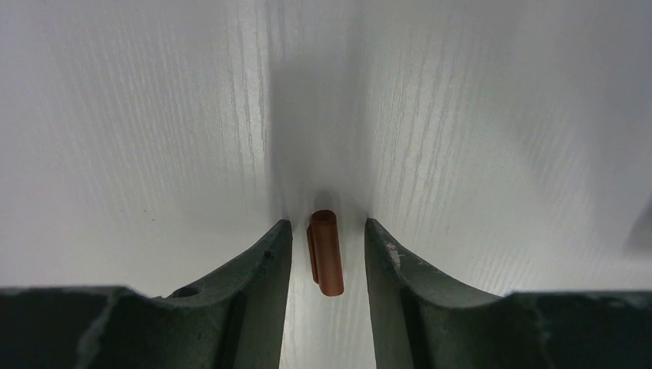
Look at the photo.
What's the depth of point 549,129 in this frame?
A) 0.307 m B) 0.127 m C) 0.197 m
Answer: B
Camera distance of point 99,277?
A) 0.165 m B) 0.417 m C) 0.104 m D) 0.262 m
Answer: A
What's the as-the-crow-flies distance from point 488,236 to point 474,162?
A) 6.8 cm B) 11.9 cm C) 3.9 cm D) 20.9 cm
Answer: C
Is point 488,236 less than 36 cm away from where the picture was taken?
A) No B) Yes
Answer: B
